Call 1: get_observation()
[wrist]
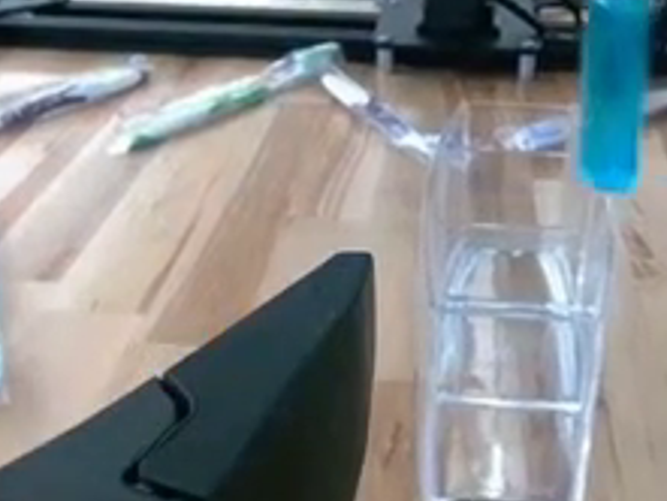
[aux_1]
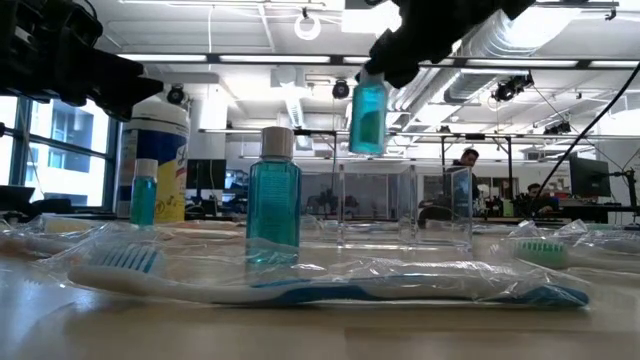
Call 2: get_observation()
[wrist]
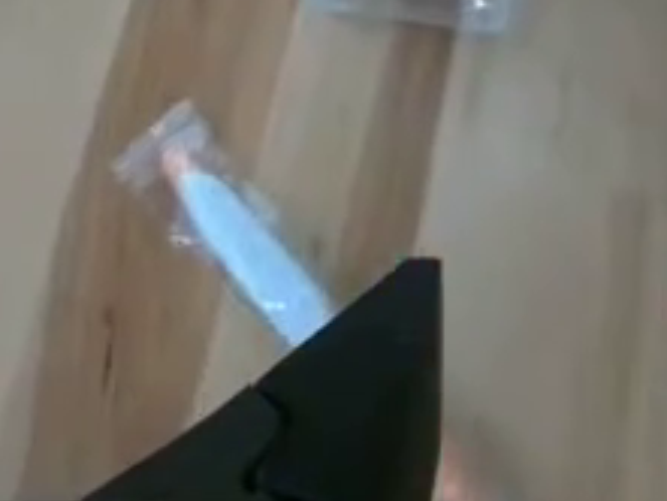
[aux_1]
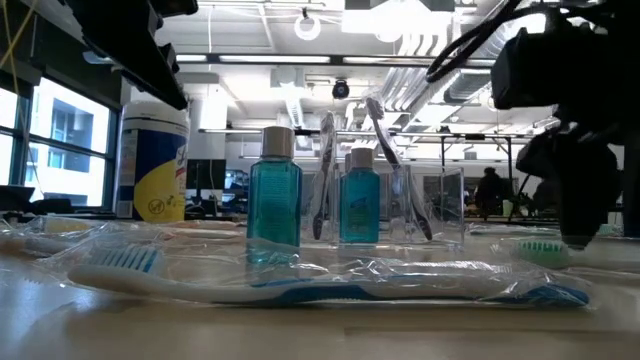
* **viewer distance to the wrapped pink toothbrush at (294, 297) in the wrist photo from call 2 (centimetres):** 24.2
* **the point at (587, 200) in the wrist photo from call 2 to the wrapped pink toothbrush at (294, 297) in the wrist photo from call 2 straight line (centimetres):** 7.8
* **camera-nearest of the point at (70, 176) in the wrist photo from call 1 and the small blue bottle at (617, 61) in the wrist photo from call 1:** small blue bottle at (617, 61) in the wrist photo from call 1
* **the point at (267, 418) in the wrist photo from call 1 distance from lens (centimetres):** 7.2
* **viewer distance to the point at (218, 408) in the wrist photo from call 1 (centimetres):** 7.3
